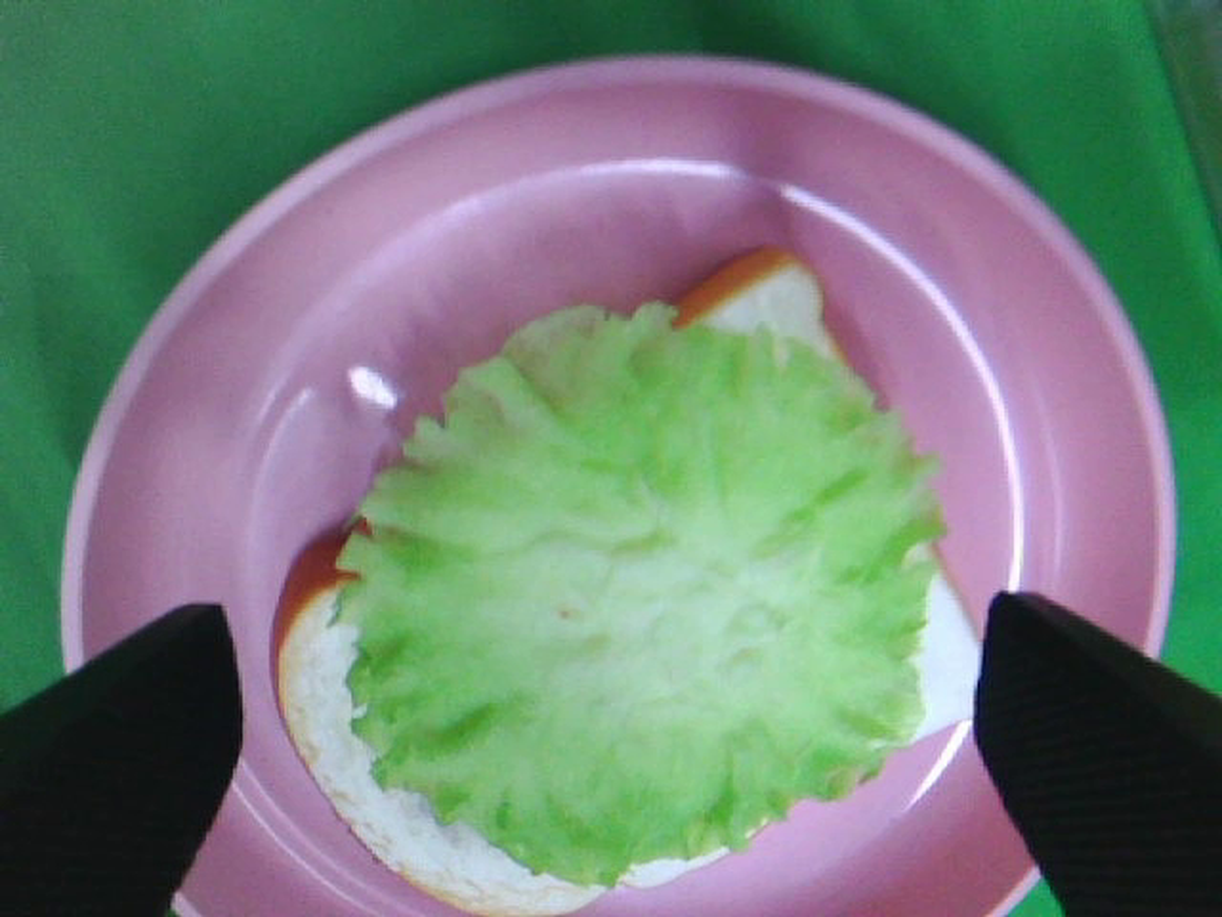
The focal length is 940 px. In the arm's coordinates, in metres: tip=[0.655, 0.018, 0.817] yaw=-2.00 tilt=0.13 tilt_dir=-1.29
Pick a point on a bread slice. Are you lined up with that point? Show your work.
Bread slice: pixel (766, 287)
Going straight down, the gripper lands at: (571, 501)
Gap right in the picture: about 0.036 m
Gap up in the picture: about 0.039 m
Picture right, in the arm's axes = (cos(yaw), sin(yaw)) = (cos(-2.00), sin(-2.00)) = (-0.416, -0.909)
Picture up, in the arm's axes = (-sin(yaw), cos(yaw)) = (0.909, -0.416)
Move = gap right * picture right + gap up * picture up = 0.036 * (-0.416, -0.909) + 0.039 * (0.909, -0.416) = (0.020, -0.049) m
Target = tip + move = (0.655, 0.018) + (0.020, -0.049) = (0.675, -0.031) m
Length of the move = sqrt(0.020^2 + (-0.049)^2) = 0.053 m
Lined up (within 0.02 m)? 0.053 >= 0.02, so no
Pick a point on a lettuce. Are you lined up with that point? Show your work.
Lettuce: pixel (634, 600)
Going straight down, the gripper lands at: (571, 501)
Gap right in the picture: about 0.013 m
Gap up in the picture: about -0.021 m
Picture right, in the arm's axes = (cos(yaw), sin(yaw)) = (cos(-2.00), sin(-2.00)) = (-0.416, -0.909)
Picture up, in the arm's axes = (-sin(yaw), cos(yaw)) = (0.909, -0.416)
Move = gap right * picture right + gap up * picture up = 0.013 * (-0.416, -0.909) + (-0.021) * (0.909, -0.416) = (-0.024, -0.003) m
Target = tip + move = (0.655, 0.018) + (-0.024, -0.003) = (0.631, 0.015) m
Length of the move = sqrt((-0.024)^2 + (-0.003)^2) = 0.024 m
Lined up (within 0.02 m)? 0.024 >= 0.02, so no
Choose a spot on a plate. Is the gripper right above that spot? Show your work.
Plate: pixel (524, 195)
Going straight down, the gripper lands at: (571, 501)
Gap right in the picture: about -0.008 m
Gap up in the picture: about 0.054 m
Picture right, in the arm's axes = (cos(yaw), sin(yaw)) = (cos(-2.00), sin(-2.00)) = (-0.416, -0.909)
Picture up, in the arm's axes = (-sin(yaw), cos(yaw)) = (0.909, -0.416)
Move = gap right * picture right + gap up * picture up = -0.008 * (-0.416, -0.909) + 0.054 * (0.909, -0.416) = (0.052, -0.015) m
Target = tip + move = (0.655, 0.018) + (0.052, -0.015) = (0.707, 0.003) m
Length of the move = sqrt(0.052^2 + (-0.015)^2) = 0.054 m
Lined up (within 0.02 m)? 0.054 >= 0.02, so no
